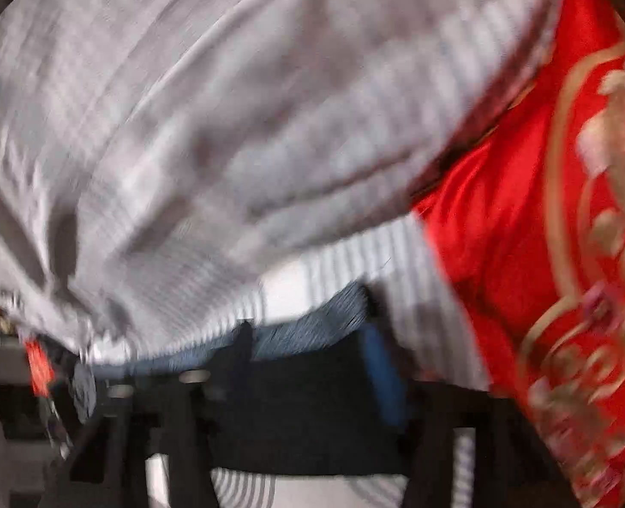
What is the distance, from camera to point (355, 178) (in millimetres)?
195

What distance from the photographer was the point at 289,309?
26.3cm

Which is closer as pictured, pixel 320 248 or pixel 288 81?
pixel 288 81

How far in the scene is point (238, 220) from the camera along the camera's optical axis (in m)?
0.22

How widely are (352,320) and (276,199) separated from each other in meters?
0.12

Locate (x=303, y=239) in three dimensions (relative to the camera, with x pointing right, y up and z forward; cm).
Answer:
(-0.9, 1.4, 25.2)

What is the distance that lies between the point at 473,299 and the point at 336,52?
0.19 metres

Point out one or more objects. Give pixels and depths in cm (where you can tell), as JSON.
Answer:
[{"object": "patterned band", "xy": [316, 327]}, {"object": "rumpled grey-striped duvet", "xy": [230, 137], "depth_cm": 15.0}]

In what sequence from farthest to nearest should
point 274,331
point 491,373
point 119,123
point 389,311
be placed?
point 274,331 → point 389,311 → point 491,373 → point 119,123

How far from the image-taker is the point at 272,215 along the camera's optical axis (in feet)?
0.73

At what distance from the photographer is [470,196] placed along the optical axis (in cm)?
16.7

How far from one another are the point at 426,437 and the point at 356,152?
6.74 inches

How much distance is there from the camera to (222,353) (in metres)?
0.09

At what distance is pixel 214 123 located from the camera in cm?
13.9

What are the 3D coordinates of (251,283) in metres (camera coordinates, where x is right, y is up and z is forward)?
(-0.070, -0.033, 0.296)

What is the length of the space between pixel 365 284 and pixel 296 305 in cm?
7.5

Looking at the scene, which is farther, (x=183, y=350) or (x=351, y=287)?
(x=183, y=350)

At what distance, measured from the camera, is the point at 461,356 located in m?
0.17
